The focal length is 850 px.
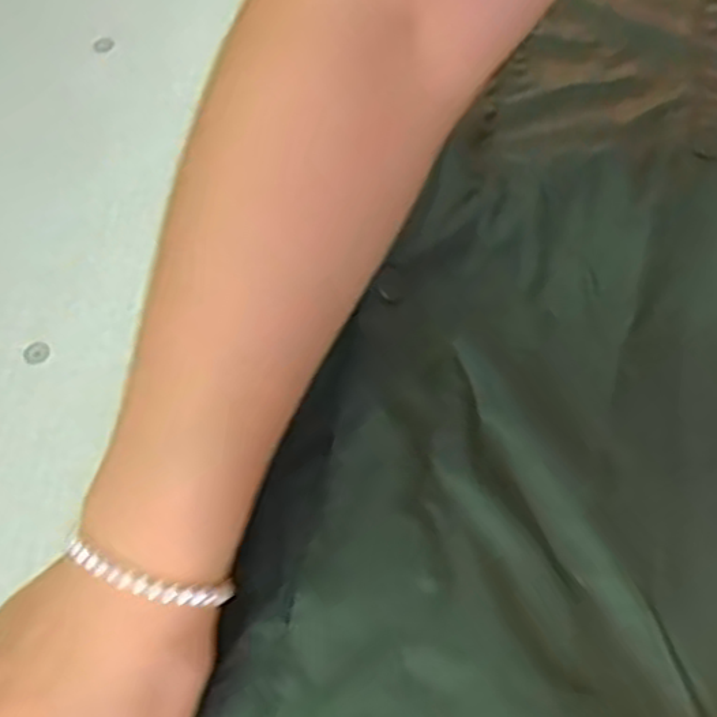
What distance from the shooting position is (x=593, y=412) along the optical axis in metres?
0.345

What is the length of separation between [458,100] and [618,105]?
0.167 m

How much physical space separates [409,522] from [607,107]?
237 mm

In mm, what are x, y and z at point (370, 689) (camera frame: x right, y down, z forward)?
(4, 119, 292)

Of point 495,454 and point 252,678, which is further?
point 495,454

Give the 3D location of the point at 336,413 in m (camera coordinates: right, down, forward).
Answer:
(-0.008, 0.024, 0.347)

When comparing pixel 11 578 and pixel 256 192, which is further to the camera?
pixel 11 578

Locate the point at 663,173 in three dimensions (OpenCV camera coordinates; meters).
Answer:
(0.139, -0.082, 0.395)

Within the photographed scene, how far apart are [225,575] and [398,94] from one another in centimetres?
16.2

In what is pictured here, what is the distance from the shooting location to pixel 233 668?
300 mm

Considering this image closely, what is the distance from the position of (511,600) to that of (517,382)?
94mm

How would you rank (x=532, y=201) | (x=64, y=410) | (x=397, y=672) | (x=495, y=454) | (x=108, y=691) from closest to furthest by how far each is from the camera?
(x=108, y=691)
(x=397, y=672)
(x=495, y=454)
(x=532, y=201)
(x=64, y=410)

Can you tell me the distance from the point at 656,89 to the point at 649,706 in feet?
0.995

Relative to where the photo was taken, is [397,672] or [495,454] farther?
[495,454]

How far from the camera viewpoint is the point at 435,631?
300 mm

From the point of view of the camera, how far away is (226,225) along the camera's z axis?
0.897ft

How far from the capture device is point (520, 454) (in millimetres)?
338

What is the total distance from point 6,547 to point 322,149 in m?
0.270

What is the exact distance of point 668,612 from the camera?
11.96 inches

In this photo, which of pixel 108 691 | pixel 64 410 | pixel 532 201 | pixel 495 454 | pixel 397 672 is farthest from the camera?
pixel 64 410

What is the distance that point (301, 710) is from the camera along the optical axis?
0.291m

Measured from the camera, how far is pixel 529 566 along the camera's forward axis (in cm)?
31.3

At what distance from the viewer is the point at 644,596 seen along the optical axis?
0.307m
